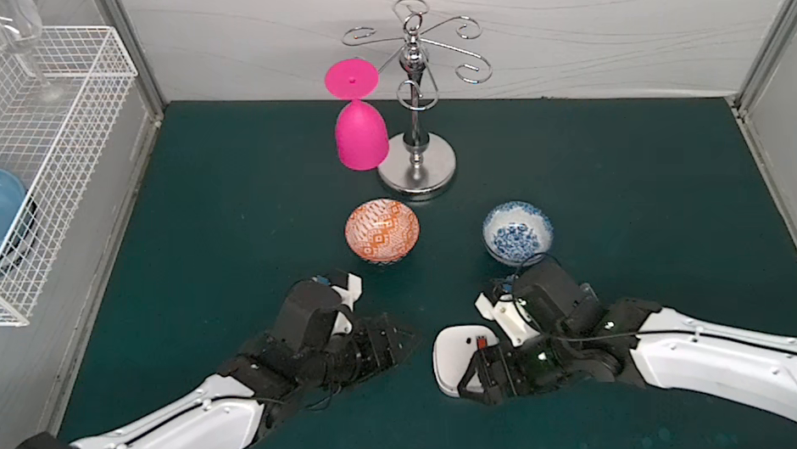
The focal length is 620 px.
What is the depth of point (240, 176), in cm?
110.9
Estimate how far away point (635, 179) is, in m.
1.123
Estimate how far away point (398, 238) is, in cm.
102.0
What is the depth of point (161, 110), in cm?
123.4
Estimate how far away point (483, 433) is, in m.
0.835
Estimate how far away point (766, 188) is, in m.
1.113
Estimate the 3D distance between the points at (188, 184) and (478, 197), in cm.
51.7
